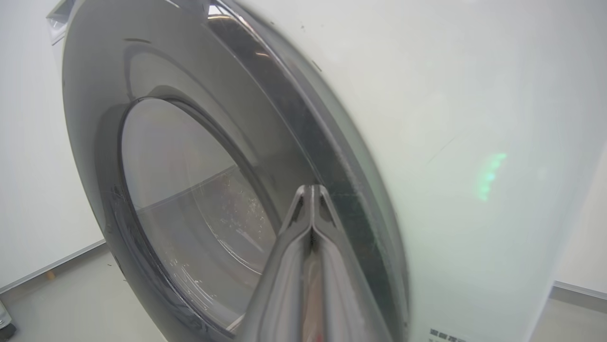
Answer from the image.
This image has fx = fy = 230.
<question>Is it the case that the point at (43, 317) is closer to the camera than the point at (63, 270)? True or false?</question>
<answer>true</answer>
